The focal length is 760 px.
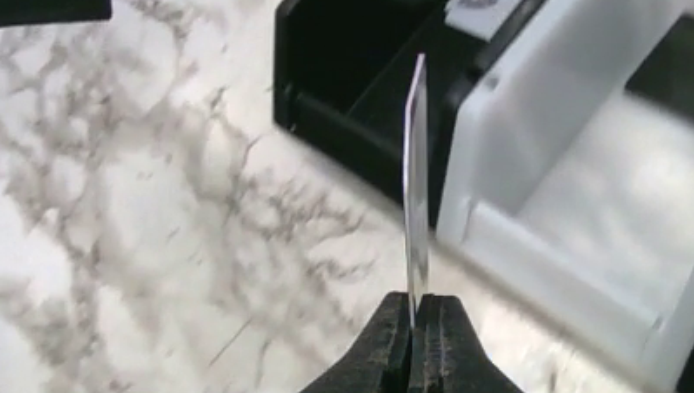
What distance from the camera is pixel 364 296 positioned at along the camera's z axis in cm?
37.2

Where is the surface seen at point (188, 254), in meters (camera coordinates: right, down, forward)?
(-0.086, 0.033, 0.434)

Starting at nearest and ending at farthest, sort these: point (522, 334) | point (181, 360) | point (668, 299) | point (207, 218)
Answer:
point (668, 299)
point (522, 334)
point (181, 360)
point (207, 218)

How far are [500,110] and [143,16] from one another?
0.337 m

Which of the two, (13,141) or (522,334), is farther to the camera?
(13,141)

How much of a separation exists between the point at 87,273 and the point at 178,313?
0.248ft

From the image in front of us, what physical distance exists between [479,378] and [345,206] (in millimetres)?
307

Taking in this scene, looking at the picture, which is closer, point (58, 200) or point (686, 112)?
point (686, 112)

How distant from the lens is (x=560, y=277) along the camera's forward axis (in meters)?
0.290

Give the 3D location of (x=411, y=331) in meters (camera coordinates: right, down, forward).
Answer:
(0.011, 0.022, 0.123)

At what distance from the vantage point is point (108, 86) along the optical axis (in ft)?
1.753

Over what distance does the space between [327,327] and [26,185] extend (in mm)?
257

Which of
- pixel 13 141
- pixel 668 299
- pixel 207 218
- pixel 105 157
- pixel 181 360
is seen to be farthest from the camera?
pixel 13 141

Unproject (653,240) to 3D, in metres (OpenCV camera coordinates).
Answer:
(0.135, 0.020, 0.318)

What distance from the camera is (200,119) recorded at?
481 millimetres

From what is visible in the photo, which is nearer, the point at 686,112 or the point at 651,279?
the point at 651,279

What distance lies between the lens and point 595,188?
340 millimetres

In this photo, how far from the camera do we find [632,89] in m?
0.352

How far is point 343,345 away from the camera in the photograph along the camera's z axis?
0.364 metres

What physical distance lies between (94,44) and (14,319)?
20.3cm

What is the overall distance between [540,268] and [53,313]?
296mm

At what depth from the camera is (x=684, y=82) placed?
1.122 ft

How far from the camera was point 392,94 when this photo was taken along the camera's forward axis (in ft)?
1.369
